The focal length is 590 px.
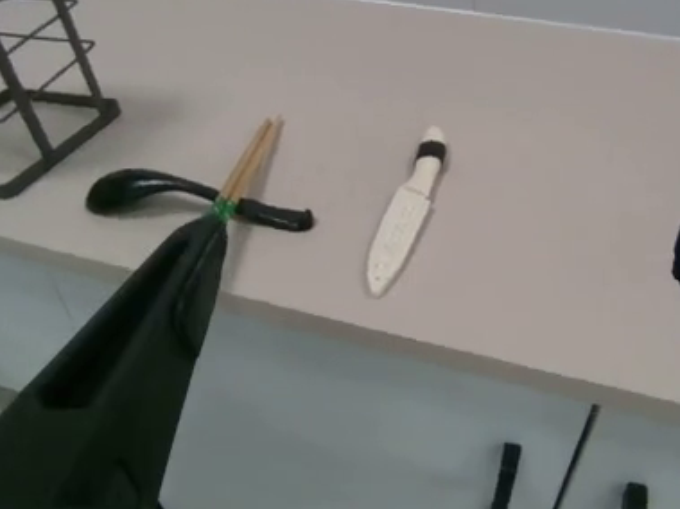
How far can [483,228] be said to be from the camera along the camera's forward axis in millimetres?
370

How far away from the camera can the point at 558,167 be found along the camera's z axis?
1.354 ft

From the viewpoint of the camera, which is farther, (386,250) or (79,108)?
(79,108)

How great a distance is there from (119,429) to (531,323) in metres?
0.275

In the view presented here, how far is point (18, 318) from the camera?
0.520 metres

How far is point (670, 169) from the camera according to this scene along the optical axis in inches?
16.08

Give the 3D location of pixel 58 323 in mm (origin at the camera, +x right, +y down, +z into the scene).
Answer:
(-222, 55, 499)

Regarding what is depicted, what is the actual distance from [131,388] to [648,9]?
2.691 feet

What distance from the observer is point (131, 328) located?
0.095 meters

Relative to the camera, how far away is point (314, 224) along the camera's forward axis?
38.6cm

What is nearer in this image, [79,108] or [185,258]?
[185,258]

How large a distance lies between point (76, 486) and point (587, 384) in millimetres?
280

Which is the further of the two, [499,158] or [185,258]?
[499,158]

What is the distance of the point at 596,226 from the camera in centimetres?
36.4

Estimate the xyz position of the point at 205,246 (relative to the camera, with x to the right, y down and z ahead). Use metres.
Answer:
(-0.024, -0.002, 0.112)

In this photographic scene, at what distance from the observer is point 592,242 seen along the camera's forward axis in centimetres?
35.5

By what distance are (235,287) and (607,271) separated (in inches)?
8.84
